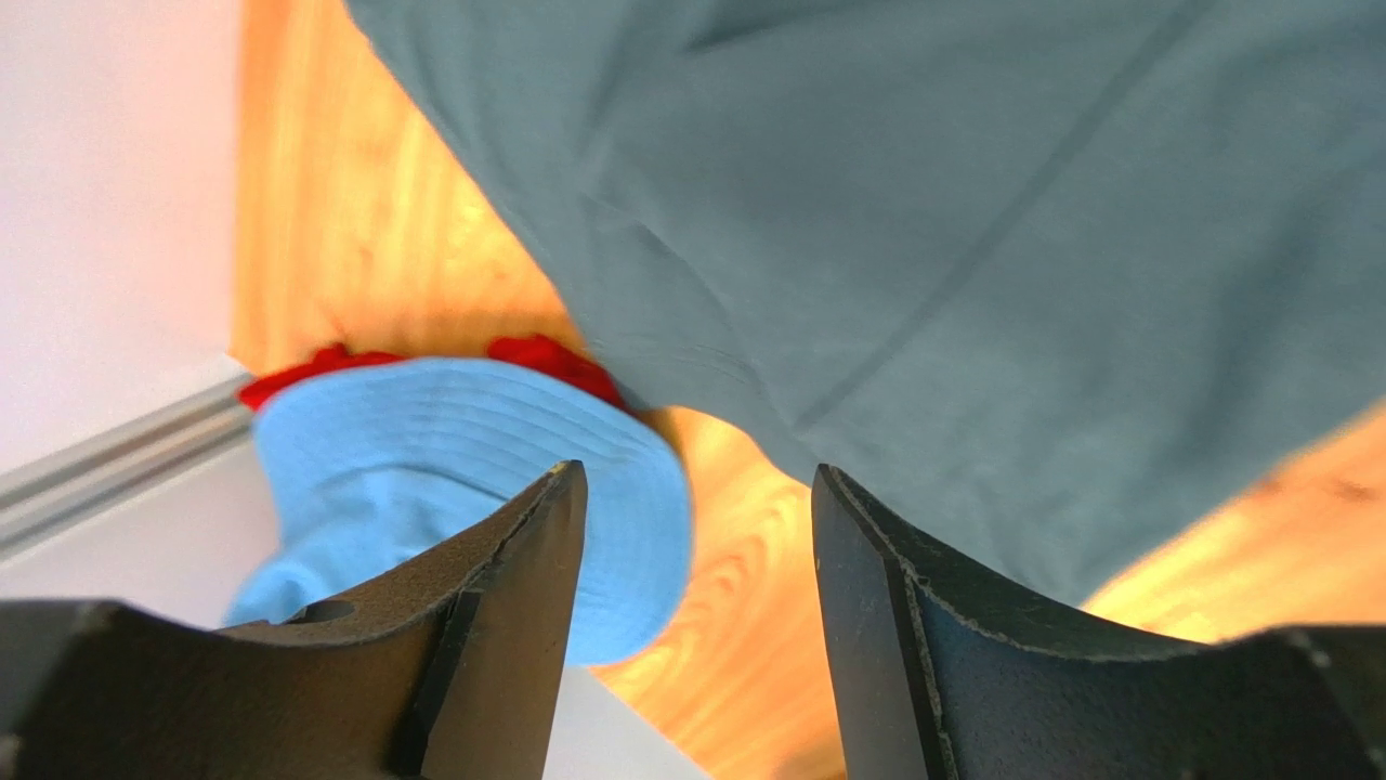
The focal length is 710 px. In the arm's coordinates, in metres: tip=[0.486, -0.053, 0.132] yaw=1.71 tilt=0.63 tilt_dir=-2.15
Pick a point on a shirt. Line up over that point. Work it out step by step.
Shirt: pixel (1009, 244)
Going straight down, the gripper lands at: (868, 315)
Gap right in the picture ~ 0.041 m
Gap up in the picture ~ 0.031 m
Picture right, in the arm's axes = (cos(yaw), sin(yaw)) = (cos(1.71), sin(1.71)) = (-0.139, 0.990)
Picture up, in the arm's axes = (-sin(yaw), cos(yaw)) = (-0.990, -0.139)
Move = gap right * picture right + gap up * picture up = 0.041 * (-0.139, 0.990) + 0.031 * (-0.990, -0.139) = (-0.036, 0.036) m
Target = tip + move = (0.486, -0.053) + (-0.036, 0.036) = (0.450, -0.017) m
Distance to move = sqrt((-0.036)**2 + 0.036**2) = 0.051 m
Lined up before the move (within 0.02 m)? 0.051 >= 0.02, so no
